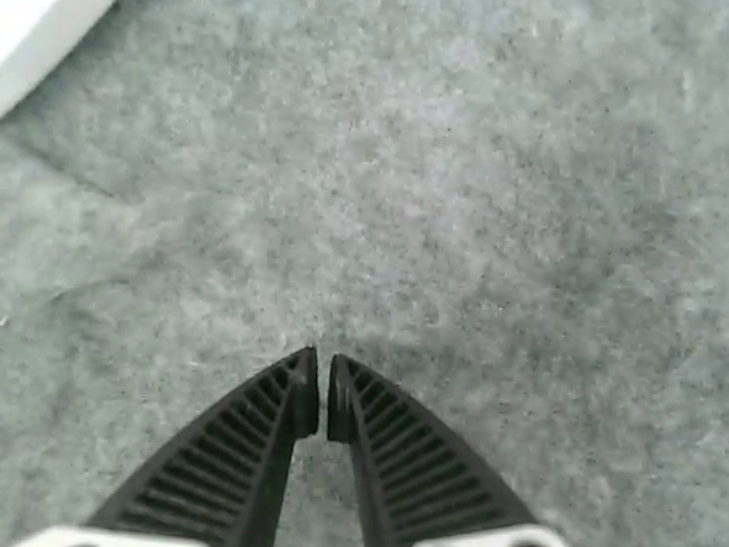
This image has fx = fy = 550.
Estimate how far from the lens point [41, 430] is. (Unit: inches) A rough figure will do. 5 inches
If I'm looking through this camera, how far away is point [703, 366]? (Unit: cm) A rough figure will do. 15 centimeters
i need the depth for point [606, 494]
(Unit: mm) 146 millimeters
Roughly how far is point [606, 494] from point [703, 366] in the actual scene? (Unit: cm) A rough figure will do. 4 centimeters
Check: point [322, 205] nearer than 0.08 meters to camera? No
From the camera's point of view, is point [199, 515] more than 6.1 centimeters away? Yes
